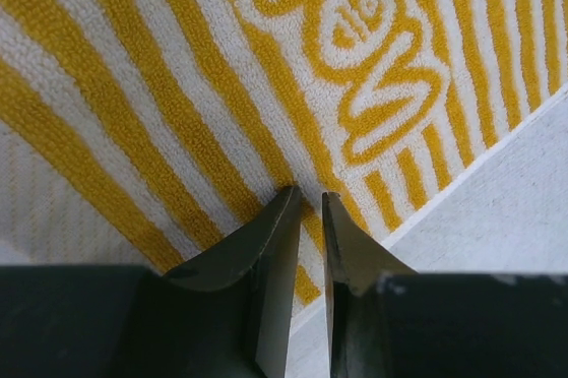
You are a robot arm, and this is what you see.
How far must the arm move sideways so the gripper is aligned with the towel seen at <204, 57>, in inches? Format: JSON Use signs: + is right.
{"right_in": -1.1}
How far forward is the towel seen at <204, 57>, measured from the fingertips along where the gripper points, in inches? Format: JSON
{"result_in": 0.5}
